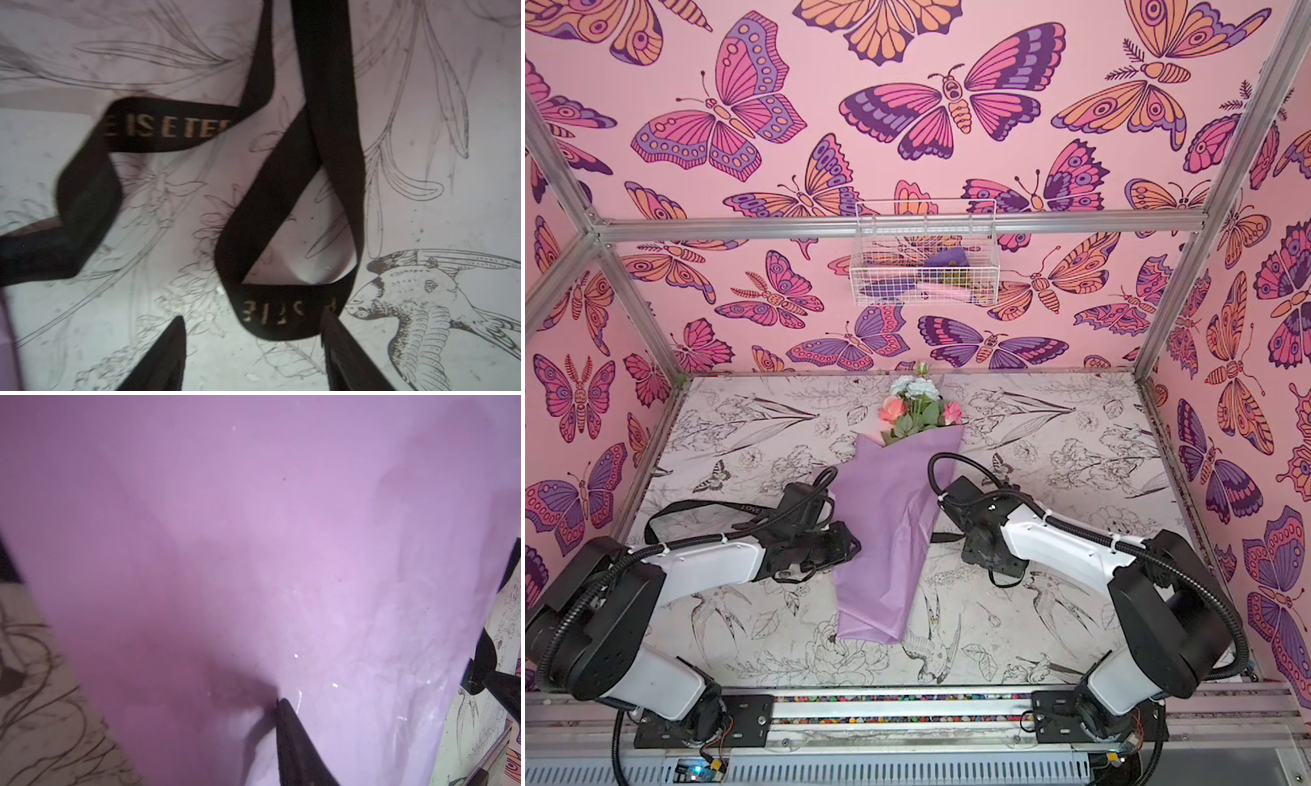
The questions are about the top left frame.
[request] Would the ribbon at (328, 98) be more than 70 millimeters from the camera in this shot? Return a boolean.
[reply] true
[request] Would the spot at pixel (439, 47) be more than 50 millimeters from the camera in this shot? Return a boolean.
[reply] true
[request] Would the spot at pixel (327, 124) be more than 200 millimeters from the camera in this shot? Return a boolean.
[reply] false
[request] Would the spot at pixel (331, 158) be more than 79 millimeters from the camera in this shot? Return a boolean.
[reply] true
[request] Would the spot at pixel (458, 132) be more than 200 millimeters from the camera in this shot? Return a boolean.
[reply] false
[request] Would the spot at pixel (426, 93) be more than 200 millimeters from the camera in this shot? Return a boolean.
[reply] false
